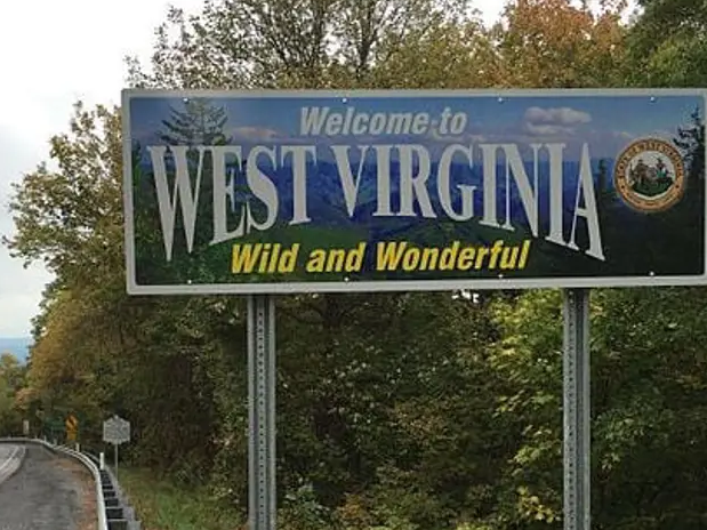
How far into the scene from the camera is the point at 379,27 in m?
22.5

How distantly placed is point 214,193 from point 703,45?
32.7ft

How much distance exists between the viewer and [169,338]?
30565mm

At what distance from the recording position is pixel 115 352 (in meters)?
37.4

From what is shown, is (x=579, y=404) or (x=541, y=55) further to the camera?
(x=541, y=55)

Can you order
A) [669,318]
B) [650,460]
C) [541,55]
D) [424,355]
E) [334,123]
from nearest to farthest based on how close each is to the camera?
[334,123]
[669,318]
[650,460]
[424,355]
[541,55]

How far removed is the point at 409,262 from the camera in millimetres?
4319

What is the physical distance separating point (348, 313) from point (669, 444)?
8.35 m

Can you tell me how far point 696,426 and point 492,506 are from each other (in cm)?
504

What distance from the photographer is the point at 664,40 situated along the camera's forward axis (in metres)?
13.2

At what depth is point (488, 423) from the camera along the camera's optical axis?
63.6ft

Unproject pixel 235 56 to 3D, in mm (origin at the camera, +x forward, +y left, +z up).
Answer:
(22518, 2677, 4747)

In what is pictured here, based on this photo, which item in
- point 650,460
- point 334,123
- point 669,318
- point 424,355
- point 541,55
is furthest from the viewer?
point 541,55

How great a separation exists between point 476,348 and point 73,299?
18.4m

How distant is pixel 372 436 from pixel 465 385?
239cm

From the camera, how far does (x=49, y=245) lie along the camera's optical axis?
28.8m

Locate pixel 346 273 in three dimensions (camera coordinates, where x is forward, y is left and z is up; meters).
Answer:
(4.32, 0.03, -0.04)

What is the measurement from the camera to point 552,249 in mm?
4375

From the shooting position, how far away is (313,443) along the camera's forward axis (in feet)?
69.8

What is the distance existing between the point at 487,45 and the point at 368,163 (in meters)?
19.8

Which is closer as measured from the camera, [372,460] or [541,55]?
[372,460]

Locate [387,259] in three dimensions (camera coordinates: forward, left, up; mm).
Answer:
(4322, -151, 23)

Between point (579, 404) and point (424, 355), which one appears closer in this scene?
point (579, 404)
